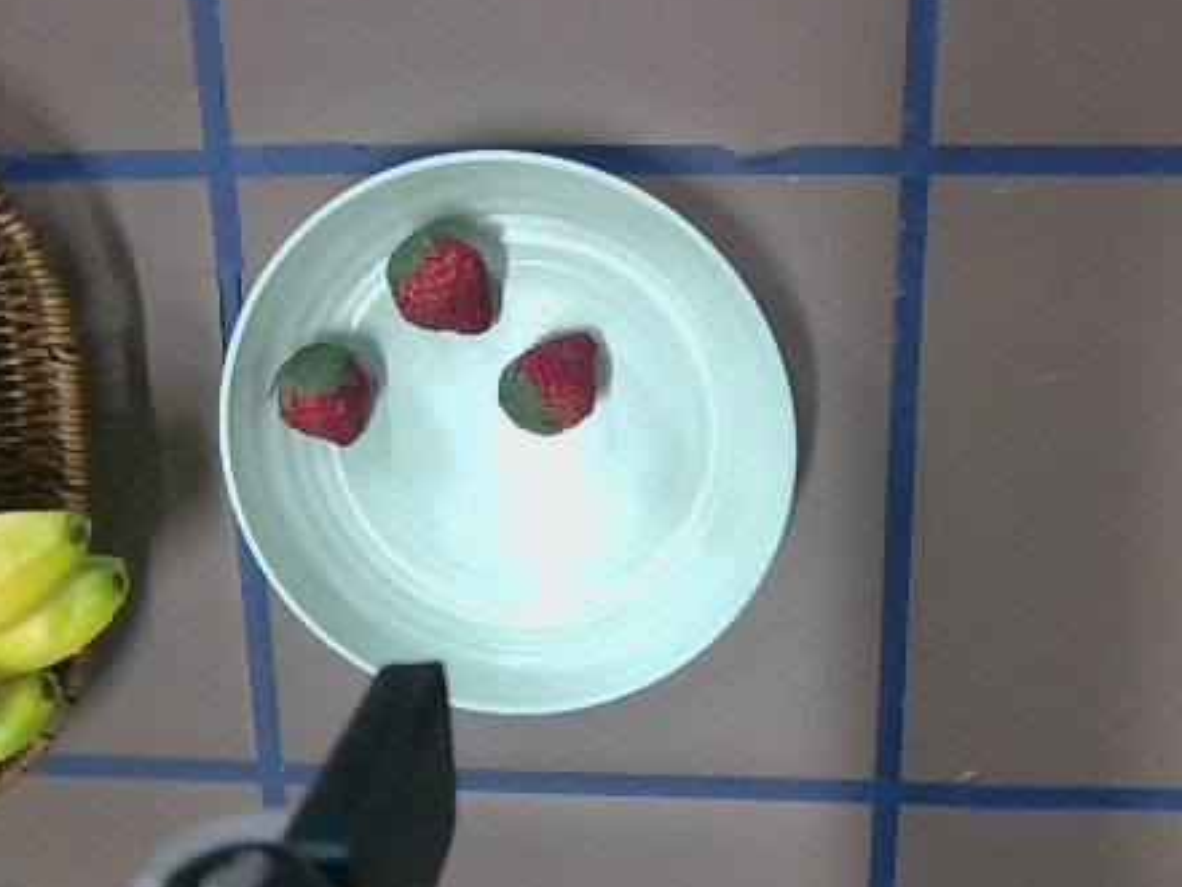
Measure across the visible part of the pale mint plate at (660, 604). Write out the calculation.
Real size: about 19.8 cm
Opposite edges: (235, 322), (780, 540)
Size in pixels = sqrt((780 - 235)^2 + (540 - 322)^2) = 587 px
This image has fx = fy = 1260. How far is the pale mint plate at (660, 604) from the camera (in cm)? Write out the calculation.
Distance = focal length * real size / size in pixels = 1260 * 19.8 / 587 = 42.5 cm
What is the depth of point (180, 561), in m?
0.472
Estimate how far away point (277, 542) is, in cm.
44.4
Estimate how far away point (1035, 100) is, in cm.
41.4
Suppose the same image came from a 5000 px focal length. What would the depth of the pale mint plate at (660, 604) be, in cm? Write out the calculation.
Distance = focal length * real size / size in pixels = 5000 * 19.8 / 587 = 168.7 cm
